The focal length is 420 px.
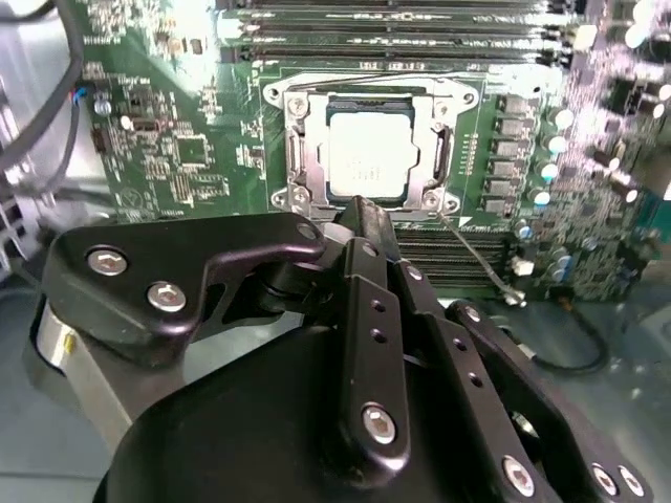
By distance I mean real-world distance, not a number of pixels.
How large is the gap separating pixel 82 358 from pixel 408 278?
84 millimetres

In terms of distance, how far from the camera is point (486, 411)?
0.077 meters

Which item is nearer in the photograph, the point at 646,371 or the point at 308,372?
the point at 308,372

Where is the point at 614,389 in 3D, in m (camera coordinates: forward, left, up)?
(0.199, -0.136, -0.068)

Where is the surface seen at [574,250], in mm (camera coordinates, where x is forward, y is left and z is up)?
(239, -139, -2)

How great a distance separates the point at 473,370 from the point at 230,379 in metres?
0.051

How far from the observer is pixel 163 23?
190mm

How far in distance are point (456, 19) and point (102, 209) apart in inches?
8.88

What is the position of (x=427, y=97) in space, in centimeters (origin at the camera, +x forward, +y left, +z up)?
(19.4, -4.4, 7.1)

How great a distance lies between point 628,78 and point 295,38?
0.513 feet

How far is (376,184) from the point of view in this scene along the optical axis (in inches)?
8.51

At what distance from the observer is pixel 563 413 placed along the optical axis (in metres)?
0.093

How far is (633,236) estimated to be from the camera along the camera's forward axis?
0.232 metres

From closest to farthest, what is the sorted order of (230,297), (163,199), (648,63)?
(230,297) < (648,63) < (163,199)

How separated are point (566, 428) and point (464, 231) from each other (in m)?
0.157

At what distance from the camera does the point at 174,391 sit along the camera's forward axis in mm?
72

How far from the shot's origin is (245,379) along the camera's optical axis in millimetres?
70

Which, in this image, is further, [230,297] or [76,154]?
[76,154]

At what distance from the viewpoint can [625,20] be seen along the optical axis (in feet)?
0.589

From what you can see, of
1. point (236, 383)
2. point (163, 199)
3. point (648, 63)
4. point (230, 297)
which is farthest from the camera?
point (163, 199)

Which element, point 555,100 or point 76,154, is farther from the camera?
point 76,154

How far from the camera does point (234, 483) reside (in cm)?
5.5

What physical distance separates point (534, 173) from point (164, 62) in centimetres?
19.4
